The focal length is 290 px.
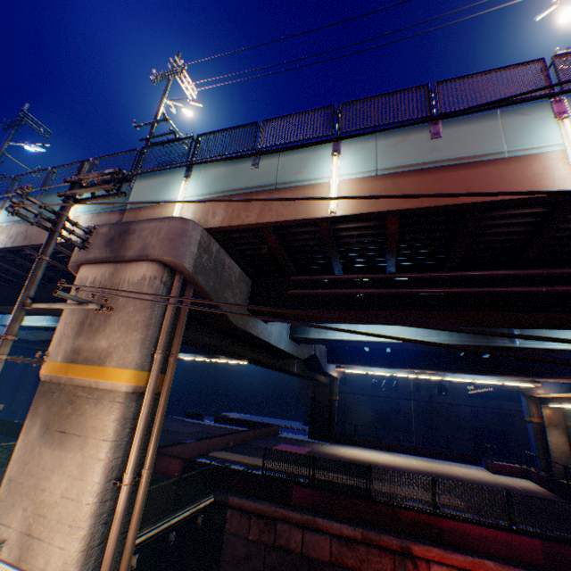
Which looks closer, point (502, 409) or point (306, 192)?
point (306, 192)

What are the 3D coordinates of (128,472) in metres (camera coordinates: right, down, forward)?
(-3.47, 4.12, 6.29)

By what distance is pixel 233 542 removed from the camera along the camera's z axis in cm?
1270

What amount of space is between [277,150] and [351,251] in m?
5.36

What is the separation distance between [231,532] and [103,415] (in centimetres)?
1048

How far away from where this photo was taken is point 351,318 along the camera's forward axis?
9.13 feet

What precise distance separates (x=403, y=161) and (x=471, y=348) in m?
6.13

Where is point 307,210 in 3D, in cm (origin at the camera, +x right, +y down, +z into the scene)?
(59, -202, 767)

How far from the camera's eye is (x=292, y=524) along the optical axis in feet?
40.2

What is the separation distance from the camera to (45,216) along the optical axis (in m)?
6.65

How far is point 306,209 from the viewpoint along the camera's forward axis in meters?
7.69

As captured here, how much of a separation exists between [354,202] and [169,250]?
503 cm

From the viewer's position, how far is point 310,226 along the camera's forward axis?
336 inches

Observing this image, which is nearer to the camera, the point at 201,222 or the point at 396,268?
the point at 201,222

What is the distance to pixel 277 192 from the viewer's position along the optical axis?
823 centimetres

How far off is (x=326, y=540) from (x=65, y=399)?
11.4 metres

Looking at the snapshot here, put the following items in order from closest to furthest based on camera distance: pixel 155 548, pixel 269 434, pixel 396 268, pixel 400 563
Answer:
1. pixel 396 268
2. pixel 400 563
3. pixel 155 548
4. pixel 269 434

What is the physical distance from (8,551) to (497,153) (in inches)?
542

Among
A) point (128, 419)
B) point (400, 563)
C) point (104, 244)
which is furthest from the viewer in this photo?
point (400, 563)

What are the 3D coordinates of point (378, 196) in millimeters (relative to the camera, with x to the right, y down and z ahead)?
(963, -917, 2949)

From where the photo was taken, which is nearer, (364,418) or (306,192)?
(306,192)

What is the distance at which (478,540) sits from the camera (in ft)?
34.3

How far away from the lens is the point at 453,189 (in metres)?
6.59
